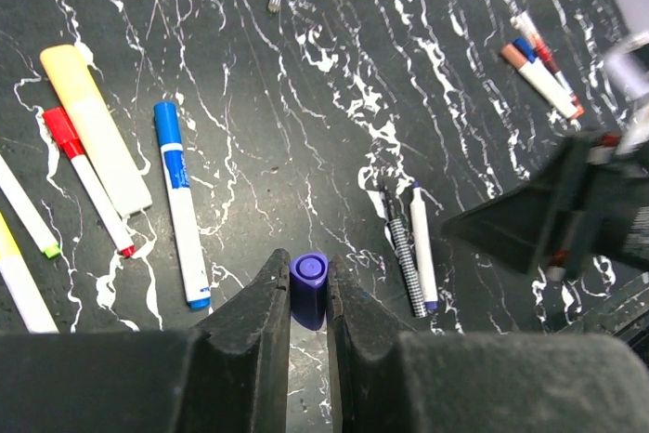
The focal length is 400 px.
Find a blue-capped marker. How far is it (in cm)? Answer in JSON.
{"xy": [179, 205], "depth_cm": 26.9}
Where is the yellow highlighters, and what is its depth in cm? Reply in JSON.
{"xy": [97, 126], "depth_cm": 25.8}
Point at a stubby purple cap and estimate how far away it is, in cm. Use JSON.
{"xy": [309, 274], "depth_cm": 12.1}
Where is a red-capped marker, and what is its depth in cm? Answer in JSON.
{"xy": [87, 177], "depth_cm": 25.4}
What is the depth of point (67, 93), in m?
0.25
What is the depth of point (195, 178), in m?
0.29
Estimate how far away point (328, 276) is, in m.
0.12
